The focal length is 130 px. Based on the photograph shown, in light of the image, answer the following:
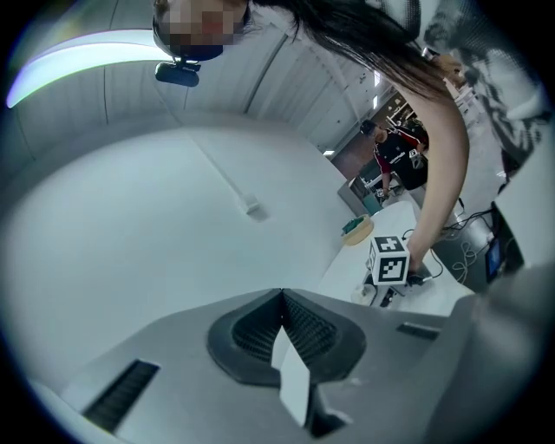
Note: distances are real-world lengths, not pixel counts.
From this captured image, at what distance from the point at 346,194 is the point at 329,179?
0.33 meters

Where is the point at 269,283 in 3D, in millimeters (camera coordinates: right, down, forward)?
(-43, 269, 542)

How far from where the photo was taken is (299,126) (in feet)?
8.36

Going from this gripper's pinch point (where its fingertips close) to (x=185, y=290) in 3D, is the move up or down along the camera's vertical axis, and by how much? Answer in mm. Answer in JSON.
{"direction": "down", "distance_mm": 188}

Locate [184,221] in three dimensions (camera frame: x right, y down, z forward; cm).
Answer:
(-40.1, -0.2, 48.4)

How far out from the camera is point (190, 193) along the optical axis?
556mm

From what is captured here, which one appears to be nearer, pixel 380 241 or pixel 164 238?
pixel 380 241

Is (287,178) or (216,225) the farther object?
(287,178)

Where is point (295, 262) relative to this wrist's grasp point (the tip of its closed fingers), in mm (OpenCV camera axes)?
(78, 160, 559)

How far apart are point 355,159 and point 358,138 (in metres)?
0.88

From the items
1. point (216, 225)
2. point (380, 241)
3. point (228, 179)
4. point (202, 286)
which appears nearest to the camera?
point (380, 241)

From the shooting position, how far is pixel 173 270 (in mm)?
378

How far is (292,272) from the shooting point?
2.056 ft

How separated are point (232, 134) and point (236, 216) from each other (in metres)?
0.88

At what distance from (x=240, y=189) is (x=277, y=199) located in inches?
9.63

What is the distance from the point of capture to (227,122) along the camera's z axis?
1.11 metres

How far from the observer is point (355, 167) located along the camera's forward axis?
4187mm

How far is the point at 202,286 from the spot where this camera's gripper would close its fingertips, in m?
0.45

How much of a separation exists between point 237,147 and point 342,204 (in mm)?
1214

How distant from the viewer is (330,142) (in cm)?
421.0

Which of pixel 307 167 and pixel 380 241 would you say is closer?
pixel 380 241

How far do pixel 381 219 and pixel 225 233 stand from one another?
91.5 centimetres

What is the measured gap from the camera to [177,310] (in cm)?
32.2

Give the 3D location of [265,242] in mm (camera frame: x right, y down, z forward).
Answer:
(-65, 101, 639)

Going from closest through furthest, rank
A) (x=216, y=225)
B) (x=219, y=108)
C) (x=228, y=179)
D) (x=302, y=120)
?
(x=216, y=225) → (x=228, y=179) → (x=219, y=108) → (x=302, y=120)

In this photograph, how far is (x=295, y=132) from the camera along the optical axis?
217.1 centimetres

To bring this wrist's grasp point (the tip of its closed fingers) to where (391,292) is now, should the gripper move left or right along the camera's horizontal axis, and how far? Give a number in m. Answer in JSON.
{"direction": "right", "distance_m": 0.250}
